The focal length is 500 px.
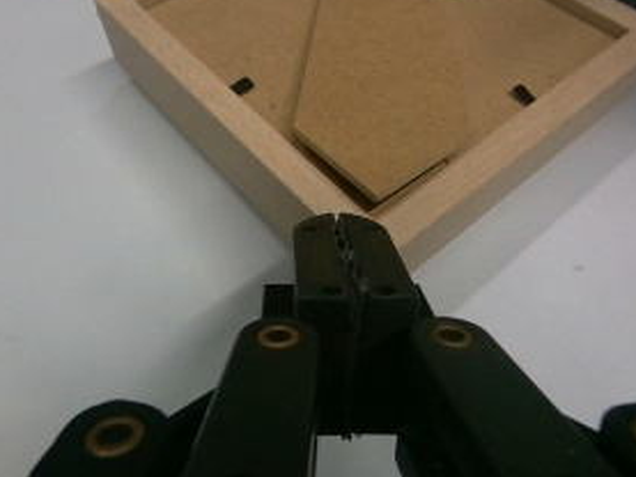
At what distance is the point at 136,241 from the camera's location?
0.140 metres

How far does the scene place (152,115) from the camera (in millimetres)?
166

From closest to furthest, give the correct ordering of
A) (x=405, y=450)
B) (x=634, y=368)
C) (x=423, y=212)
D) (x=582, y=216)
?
(x=405, y=450) < (x=423, y=212) < (x=634, y=368) < (x=582, y=216)

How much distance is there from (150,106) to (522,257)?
128 mm

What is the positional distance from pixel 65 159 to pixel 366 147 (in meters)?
0.102

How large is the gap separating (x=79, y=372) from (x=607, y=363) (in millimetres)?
130

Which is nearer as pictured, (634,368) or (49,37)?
(634,368)

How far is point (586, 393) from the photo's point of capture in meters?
0.121

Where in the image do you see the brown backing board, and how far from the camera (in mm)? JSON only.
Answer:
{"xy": [262, 35], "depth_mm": 149}

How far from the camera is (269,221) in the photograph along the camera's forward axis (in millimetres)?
142

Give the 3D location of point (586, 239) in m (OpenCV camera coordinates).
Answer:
(0.075, 0.000, 0.143)

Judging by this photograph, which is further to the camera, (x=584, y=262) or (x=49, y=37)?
(x=49, y=37)

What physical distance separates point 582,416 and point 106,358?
115 millimetres

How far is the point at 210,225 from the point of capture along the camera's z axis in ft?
0.471

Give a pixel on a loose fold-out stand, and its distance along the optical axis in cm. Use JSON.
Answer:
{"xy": [384, 92], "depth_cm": 12.8}

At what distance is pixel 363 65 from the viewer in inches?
5.34

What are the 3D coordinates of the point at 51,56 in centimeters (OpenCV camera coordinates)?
(-10.1, -6.9, 18.2)

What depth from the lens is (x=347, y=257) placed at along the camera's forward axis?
85 mm

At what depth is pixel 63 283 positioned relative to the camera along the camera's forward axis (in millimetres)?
133
